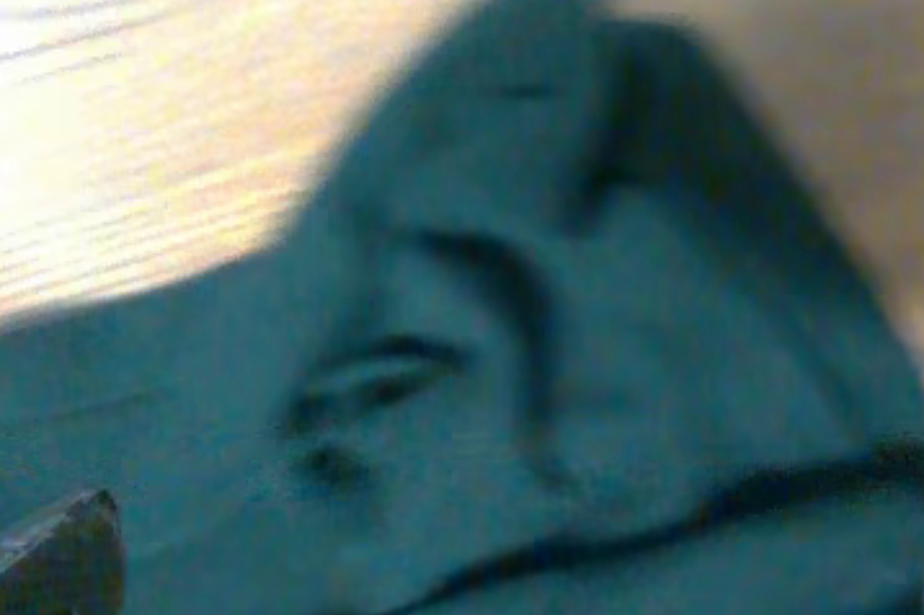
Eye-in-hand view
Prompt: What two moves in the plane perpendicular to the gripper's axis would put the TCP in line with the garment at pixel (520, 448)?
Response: left by 0.003 m and down by 0.077 m

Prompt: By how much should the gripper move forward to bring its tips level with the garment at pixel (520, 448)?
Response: 0.123 m

